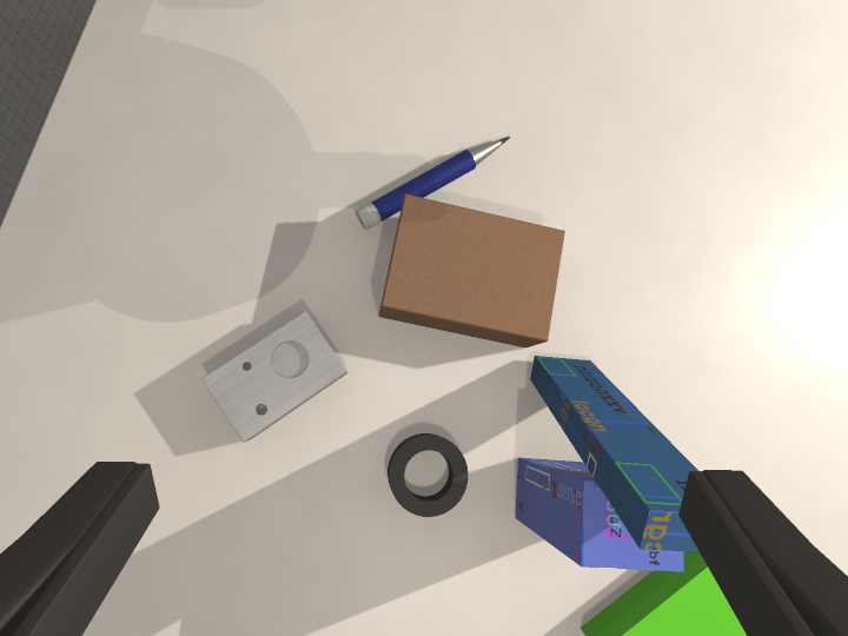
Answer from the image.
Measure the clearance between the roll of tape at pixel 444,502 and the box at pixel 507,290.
2.8 inches
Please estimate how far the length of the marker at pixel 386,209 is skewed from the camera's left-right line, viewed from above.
32°
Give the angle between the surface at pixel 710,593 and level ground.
0°
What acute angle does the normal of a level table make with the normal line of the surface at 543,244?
0°
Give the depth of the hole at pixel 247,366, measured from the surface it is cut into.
0.4 inches
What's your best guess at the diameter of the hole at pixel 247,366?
0.2 inches
